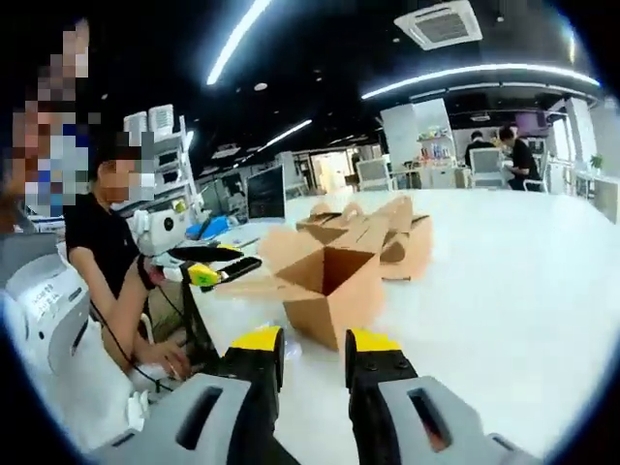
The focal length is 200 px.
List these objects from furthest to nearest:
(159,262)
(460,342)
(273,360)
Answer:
1. (159,262)
2. (460,342)
3. (273,360)

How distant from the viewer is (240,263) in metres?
0.517

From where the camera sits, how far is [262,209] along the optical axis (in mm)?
971

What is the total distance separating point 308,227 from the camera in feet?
1.542

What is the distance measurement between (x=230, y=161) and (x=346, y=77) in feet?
13.604

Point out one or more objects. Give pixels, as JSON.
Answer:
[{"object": "seated person", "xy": [102, 262]}, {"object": "closed paper boxes", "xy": [397, 237]}, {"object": "open paper box", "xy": [325, 291]}]

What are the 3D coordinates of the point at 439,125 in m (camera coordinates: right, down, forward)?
(2.422, -2.100, 2.978)

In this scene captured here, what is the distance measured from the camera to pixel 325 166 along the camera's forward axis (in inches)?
221.79

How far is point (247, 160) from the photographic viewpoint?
5.649 metres

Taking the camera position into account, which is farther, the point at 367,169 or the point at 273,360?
the point at 367,169

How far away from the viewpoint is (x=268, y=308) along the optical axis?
12.61 inches

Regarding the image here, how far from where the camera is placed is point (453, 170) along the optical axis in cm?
246.4

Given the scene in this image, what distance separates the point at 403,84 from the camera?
298.7cm

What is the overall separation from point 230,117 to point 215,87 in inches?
52.73

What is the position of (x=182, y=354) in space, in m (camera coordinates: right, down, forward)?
(-0.301, 0.275, 0.336)

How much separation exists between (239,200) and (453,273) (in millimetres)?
6073

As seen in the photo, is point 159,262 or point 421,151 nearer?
point 159,262

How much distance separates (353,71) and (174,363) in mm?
4009
